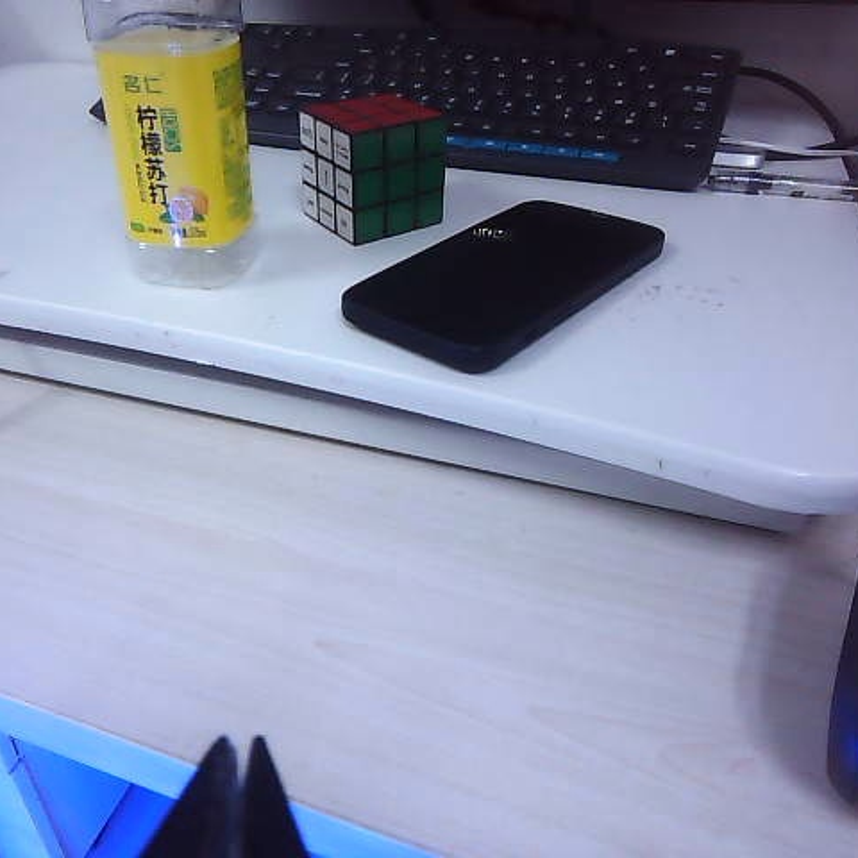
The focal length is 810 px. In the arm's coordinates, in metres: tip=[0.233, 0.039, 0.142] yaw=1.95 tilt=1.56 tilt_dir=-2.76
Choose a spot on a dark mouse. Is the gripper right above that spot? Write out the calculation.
Dark mouse: pixel (857, 698)
Spot straight below the gripper: below the picture
Error right in the picture ≈ 0.149 m
Error up in the picture ≈ 0.089 m
Picture right, in the arm's axes = (cos(yaw), sin(yaw)) = (cos(1.95), sin(1.95)) = (-0.370, 0.929)
Picture up, in the arm's axes = (-sin(yaw), cos(yaw)) = (-0.929, -0.370)
Move = error right × picture right + error up × picture up = 0.149 × (-0.370, 0.929) + 0.089 × (-0.929, -0.370) = (-0.138, 0.105) m
Goal = tip + move = (0.233, 0.039) + (-0.138, 0.105) = (0.095, 0.144) m
Length of the move = √((-0.138)² + 0.105²) = 0.173 m
Lined up (within 0.02 m)? 0.173 ≥ 0.02, so no
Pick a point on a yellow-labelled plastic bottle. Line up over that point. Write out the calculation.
Yellow-labelled plastic bottle: pixel (170, 67)
Spot straight below the gripper: below the picture
Error right in the picture ≈ -0.058 m
Error up in the picture ≈ 0.301 m
Picture right, in the arm's axes = (cos(yaw), sin(yaw)) = (cos(1.95), sin(1.95)) = (-0.370, 0.929)
Picture up, in the arm's axes = (-sin(yaw), cos(yaw)) = (-0.929, -0.370)
Move = error right × picture right + error up × picture up = -0.058 × (-0.370, 0.929) + 0.301 × (-0.929, -0.370) = (-0.258, -0.165) m
Goal = tip + move = (0.233, 0.039) + (-0.258, -0.165) = (-0.025, -0.126) m
Length of the move = √((-0.258)² + (-0.165)²) = 0.306 m
Lined up before moving (within 0.02 m)? 0.306 ≥ 0.02, so no
